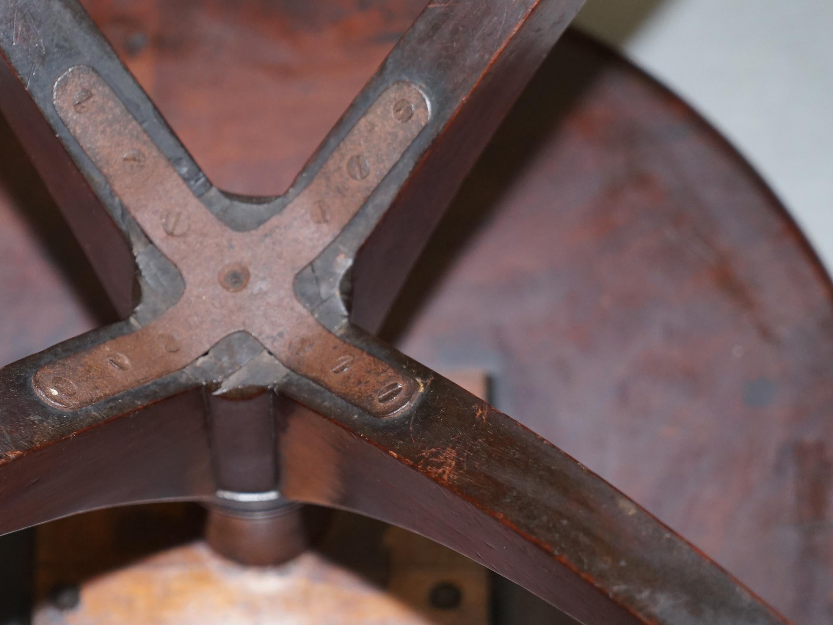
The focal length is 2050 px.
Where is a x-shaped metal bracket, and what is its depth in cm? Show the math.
Position in the image: (233, 256)
Edge pixels: (46, 365), (345, 259)
Size in pixels = √((345 − 46)² + (365 − 259)²) = 317 px
Physical size ≈ 10.3 cm
Depth = focal length × physical size ÷ size in pixels = 2050 × 10.3 ÷ 317 = 66.6 cm
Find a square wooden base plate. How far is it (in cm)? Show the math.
Position in the image: (242, 602)
Edge pixels: (34, 582), (490, 602)
Size in pixels = √((490 − 34)² + (602 − 582)²) = 456 px
Physical size ≈ 17.6 cm
Depth = focal length × physical size ÷ size in pixels = 2050 × 17.6 ÷ 456 = 79.1 cm
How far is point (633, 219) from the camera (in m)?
0.836
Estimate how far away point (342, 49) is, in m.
0.863
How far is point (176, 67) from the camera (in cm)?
86.3
